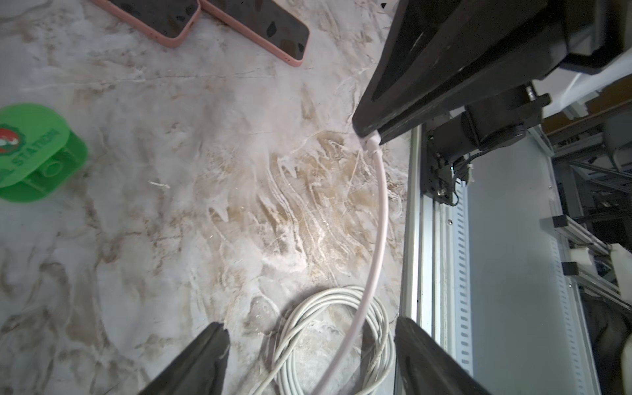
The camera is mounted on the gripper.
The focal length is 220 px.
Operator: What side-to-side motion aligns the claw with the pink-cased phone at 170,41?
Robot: Left by 15.0 cm.
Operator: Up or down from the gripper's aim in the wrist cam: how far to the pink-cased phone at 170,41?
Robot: Up by 12.6 cm.
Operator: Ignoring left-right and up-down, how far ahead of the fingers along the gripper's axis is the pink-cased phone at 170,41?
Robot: 22.0 cm.
